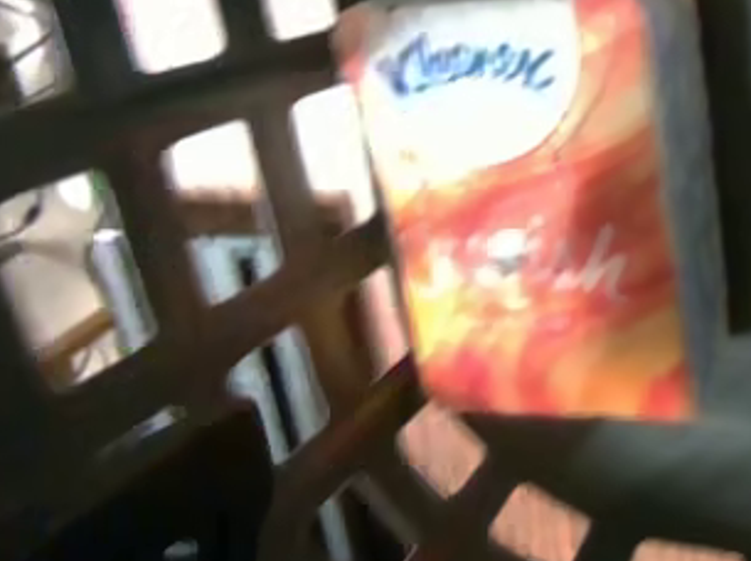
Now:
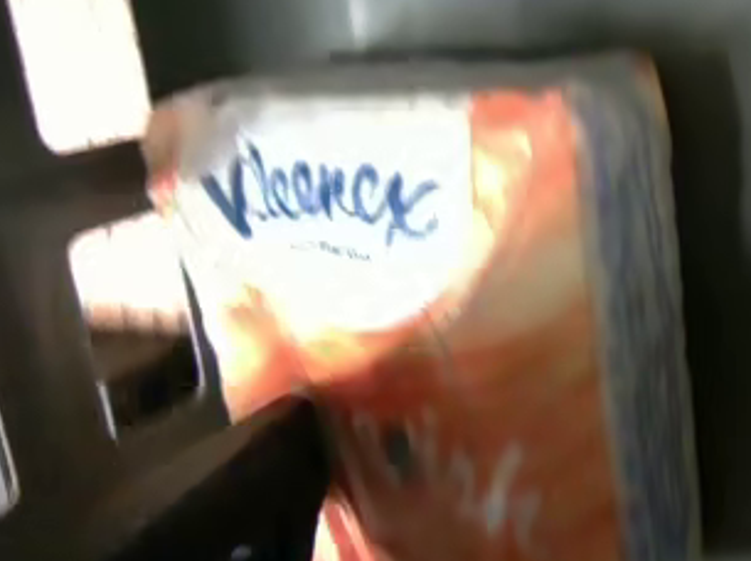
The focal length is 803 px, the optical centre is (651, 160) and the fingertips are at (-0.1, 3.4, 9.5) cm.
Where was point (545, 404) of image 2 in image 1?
[622, 198]
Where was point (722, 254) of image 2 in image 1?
[734, 106]
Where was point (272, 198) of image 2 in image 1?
[433, 69]
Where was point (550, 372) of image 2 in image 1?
[626, 177]
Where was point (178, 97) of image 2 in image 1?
[360, 5]
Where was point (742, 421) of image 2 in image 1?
out of view
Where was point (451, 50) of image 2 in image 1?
out of view
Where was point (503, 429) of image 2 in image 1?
[594, 217]
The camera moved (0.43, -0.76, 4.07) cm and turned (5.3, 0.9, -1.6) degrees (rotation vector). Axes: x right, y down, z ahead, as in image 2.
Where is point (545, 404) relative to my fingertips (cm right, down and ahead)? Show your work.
Match in image 1: (622, 198)
Lens distortion: small
Without the rotation = (622, 198) rotated by (-5.3, -0.9, 1.6) degrees = (607, 272)
Parallax in y = 272 - 404 = -132 px
Pixels from centre = 272 - 160 = 112 px
Depth = (focal length * move down - pixels from centre * move ahead) / parallax = (803 * (-0.76) - 112 * 4.07) / (-132) = (-610.28 - 455.84) / (-132) = -1066.12 / (-132) = 8.1 cm
Right of the camera = (x - centre x) * depth / focal length = (545 - 651) * 8.1 / 803 = -1.1 cm
Down from the camera = (y - centre y) * depth / focal length = (404 - 160) * 8.1 / 803 = 2.5 cm
Offset = (right, down, depth) - fingertips = (-1.1, 2.5, 8.1) - (-0.1, 3.4, 9.5) = (-1.0, -0.9, -1.4) cm
Is that point where the fingertips would close? maybe
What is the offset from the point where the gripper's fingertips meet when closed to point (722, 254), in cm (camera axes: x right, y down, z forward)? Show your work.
Match in image 1: (734, 106)
Lens distortion: small
Without the rotation = (734, 106) rotated by (-5.3, -0.9, 1.6) degrees = (722, 183)
Parallax in y = 183 - 254 = -71 px
Pixels from centre = 183 - 160 = 23 px
Depth = (focal length * move down - pixels from centre * move ahead) / parallax = (803 * (-0.76) - 23 * 4.07) / (-71) = (-610.28 - 93.61) / (-71) = -703.89 / (-71) = 9.9 cm
Right of the camera = (x - centre x) * depth / focal length = (722 - 651) * 9.9 / 803 = 0.9 cm
Down from the camera = (y - centre y) * depth / focal length = (254 - 160) * 9.9 / 803 = 1.2 cm
Offset = (right, down, depth) - fingertips = (0.9, 1.2, 9.9) - (-0.1, 3.4, 9.5) = (1.0, -2.2, 0.4) cm
Is that point where the fingertips would close? no
